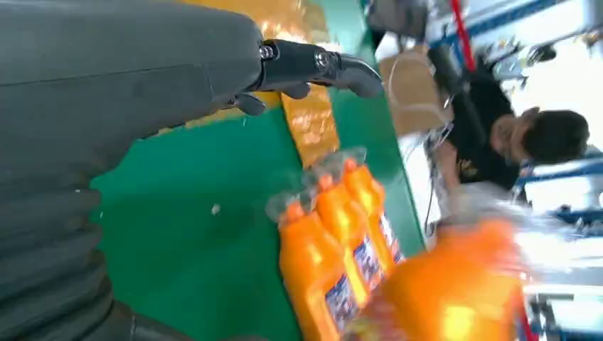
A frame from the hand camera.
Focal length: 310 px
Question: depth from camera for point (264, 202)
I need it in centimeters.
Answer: 38.1 cm

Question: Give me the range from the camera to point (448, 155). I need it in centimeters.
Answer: 104.9 cm

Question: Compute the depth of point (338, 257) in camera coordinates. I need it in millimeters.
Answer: 349 mm

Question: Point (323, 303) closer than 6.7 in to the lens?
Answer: no

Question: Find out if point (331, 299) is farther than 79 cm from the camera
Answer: no

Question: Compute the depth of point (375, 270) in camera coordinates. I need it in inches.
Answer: 16.7 in

